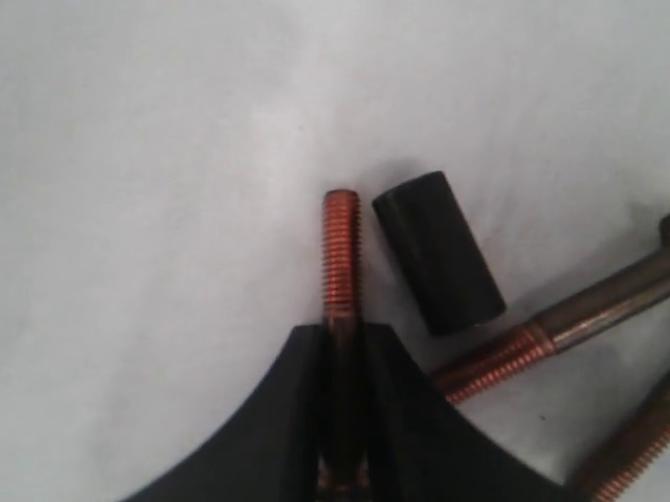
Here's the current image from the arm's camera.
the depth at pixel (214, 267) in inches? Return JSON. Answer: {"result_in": 4.6}
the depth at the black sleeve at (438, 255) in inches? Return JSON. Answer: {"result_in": 4.0}
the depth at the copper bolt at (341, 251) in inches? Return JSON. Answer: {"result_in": 4.3}
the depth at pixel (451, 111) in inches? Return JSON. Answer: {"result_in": 4.6}
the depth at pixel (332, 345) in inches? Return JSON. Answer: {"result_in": 4.2}
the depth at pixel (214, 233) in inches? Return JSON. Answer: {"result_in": 4.6}
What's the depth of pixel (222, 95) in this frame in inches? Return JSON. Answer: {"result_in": 4.7}
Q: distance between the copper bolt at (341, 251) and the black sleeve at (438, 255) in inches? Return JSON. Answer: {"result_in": 0.8}
